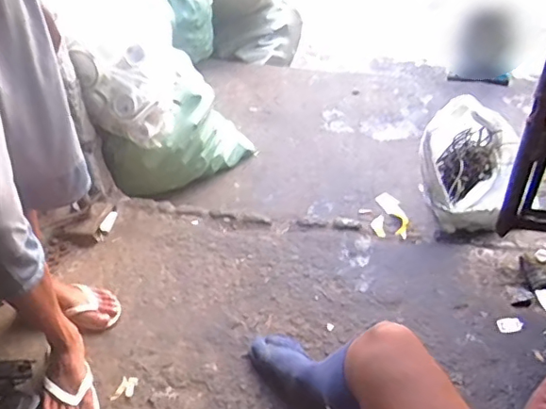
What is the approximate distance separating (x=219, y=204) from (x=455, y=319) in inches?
37.39

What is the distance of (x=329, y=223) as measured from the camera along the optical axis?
153.4 cm

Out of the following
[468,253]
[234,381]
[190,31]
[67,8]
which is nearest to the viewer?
[234,381]

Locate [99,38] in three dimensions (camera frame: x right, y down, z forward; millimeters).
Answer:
(-522, -501, 1604)

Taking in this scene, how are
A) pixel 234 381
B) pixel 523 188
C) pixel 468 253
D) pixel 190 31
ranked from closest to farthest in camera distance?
pixel 234 381, pixel 523 188, pixel 468 253, pixel 190 31

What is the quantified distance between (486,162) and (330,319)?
26.09 inches

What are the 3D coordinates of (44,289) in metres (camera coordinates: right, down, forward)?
(-0.442, 0.165, 1.033)

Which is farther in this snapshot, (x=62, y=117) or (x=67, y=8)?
(x=67, y=8)

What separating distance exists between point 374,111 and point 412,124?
0.178 m

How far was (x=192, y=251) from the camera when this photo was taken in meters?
1.484

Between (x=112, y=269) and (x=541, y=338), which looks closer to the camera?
(x=541, y=338)

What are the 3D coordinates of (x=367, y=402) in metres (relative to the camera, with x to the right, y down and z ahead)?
(0.122, 0.256, 0.687)

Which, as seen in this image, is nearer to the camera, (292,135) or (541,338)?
(541,338)

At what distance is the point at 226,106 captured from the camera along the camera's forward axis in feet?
8.113

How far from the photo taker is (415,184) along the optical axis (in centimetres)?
198.5

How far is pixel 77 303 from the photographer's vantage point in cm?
126.0

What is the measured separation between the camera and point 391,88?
8.399ft

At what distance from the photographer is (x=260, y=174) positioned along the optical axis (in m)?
2.050

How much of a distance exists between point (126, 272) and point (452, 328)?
2.751 ft

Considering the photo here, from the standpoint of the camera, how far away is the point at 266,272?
1407 millimetres

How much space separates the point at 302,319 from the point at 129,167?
0.799m

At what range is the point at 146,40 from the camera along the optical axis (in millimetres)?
1636

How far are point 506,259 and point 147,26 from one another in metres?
1.244
